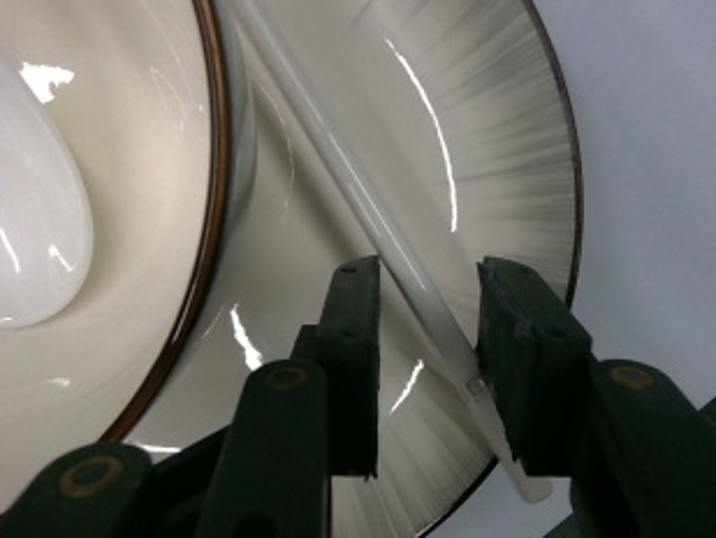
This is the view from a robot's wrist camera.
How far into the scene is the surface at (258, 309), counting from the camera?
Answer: In camera coordinates, the surface at (258, 309) has a depth of 12.0 cm.
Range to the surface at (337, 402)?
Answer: The surface at (337, 402) has a depth from the camera of 7.3 cm.
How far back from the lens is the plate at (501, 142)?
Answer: From the lens, the plate at (501, 142) is about 11.9 cm away.
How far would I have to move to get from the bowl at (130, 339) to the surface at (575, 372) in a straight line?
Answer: distance from the bowl at (130, 339) to the surface at (575, 372) is roughly 8.6 cm
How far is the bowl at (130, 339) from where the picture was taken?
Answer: The bowl at (130, 339) has a depth from the camera of 10.7 cm.
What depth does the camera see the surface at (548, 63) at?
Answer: The surface at (548, 63) has a depth from the camera of 10.8 cm.
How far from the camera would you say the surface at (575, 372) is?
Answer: The depth at the surface at (575, 372) is 7.1 cm.
